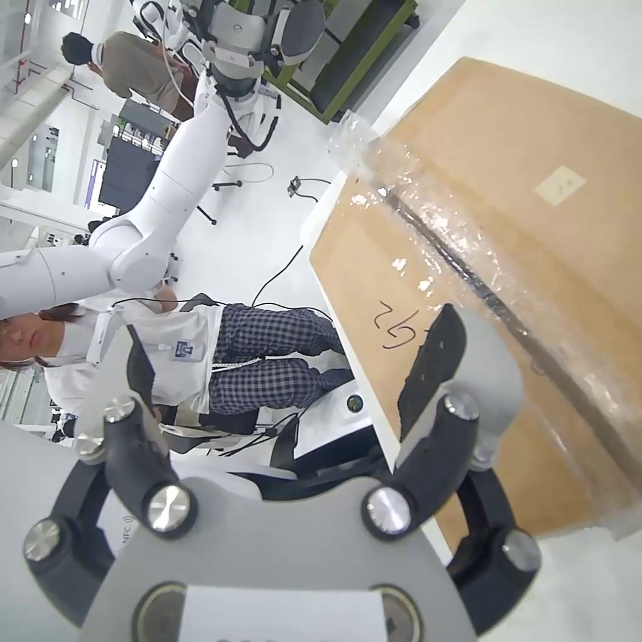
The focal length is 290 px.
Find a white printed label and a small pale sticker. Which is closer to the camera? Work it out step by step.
White printed label: at (216, 614), depth ≈ 4.2 cm
Small pale sticker: at (562, 183), depth ≈ 15.6 cm
Compare the depths: 4.2 < 15.6
Closer: white printed label
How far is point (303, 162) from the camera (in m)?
1.842
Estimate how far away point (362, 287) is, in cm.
28.2
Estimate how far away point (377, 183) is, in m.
0.280
